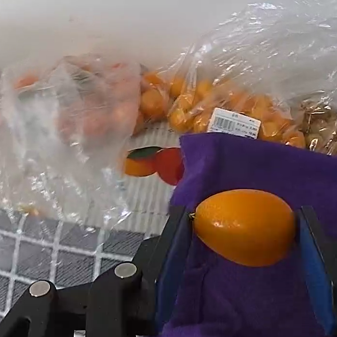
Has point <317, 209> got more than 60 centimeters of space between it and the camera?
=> no
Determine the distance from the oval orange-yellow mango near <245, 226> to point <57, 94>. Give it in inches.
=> Estimated: 10.1 inches.
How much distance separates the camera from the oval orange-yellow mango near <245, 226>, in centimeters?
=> Close to 10.7 centimeters.
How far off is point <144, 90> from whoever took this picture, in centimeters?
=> Around 36.5 centimeters.
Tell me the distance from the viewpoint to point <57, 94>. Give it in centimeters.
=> Maybe 29.4 centimeters.
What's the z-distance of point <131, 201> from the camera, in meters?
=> Depth: 0.302 meters.
